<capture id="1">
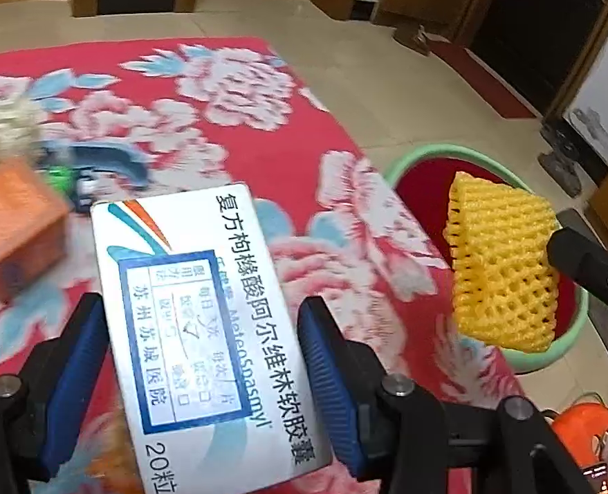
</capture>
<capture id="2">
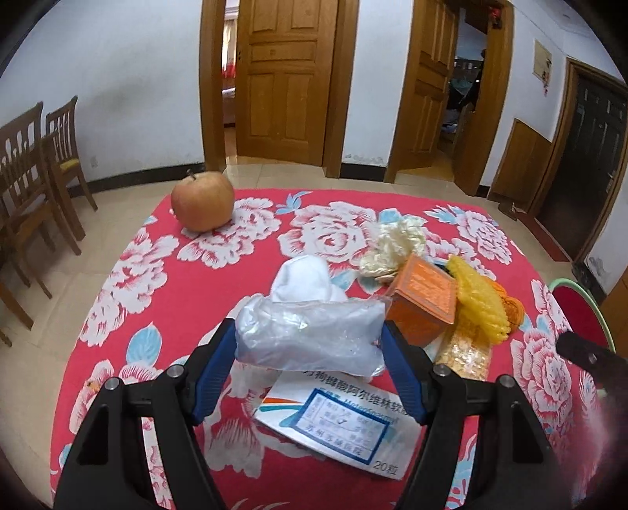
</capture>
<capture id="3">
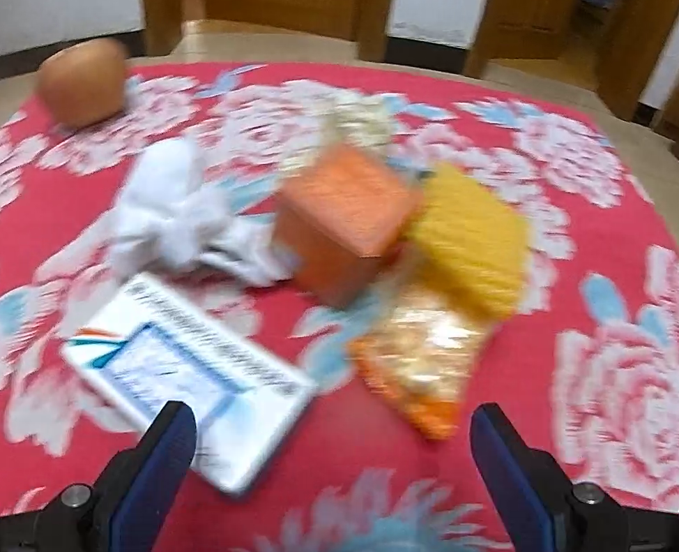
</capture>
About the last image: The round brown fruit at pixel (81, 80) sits 0.227 m from the camera.
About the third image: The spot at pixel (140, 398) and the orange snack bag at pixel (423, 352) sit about 0.105 m from each other.
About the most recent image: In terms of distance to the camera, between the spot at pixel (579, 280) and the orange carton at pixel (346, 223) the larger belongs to the spot at pixel (579, 280).
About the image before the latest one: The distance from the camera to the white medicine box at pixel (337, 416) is 0.108 m.
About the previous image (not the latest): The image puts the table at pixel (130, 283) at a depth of 0.185 m.
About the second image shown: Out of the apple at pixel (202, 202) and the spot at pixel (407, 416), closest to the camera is the spot at pixel (407, 416).
